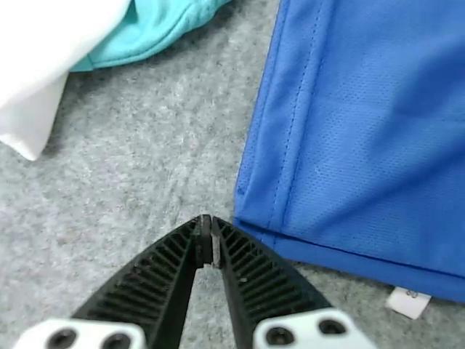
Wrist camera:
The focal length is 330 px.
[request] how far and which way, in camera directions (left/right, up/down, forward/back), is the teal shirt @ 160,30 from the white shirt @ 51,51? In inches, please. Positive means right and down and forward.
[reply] 1.5, -0.4, 0.3
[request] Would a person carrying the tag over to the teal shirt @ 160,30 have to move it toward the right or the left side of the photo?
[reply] left
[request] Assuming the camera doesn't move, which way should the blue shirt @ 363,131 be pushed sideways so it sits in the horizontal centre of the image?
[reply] left
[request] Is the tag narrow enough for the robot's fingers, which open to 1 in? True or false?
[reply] true
